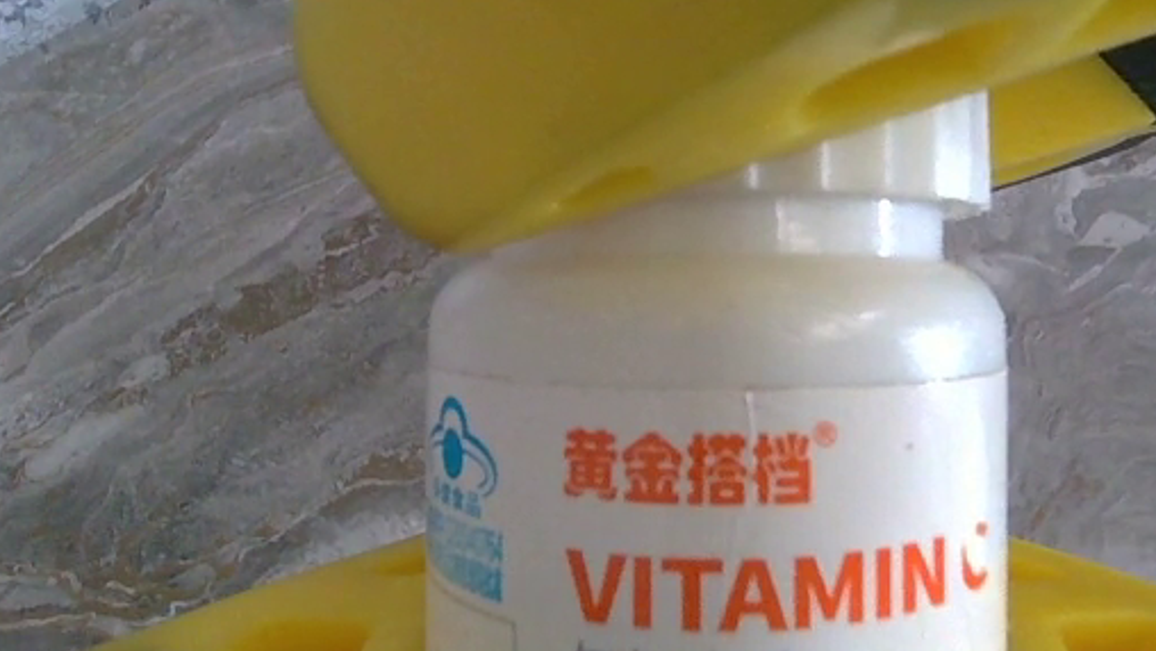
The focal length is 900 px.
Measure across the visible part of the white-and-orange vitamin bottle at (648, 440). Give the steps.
Actual size ≈ 4.1 cm
Edge pixels: (428, 440), (1004, 440)
Size in pixels = 1004 - 428 = 576 px
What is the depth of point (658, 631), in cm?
5.3
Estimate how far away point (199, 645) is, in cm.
6.7
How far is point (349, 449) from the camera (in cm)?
31.3
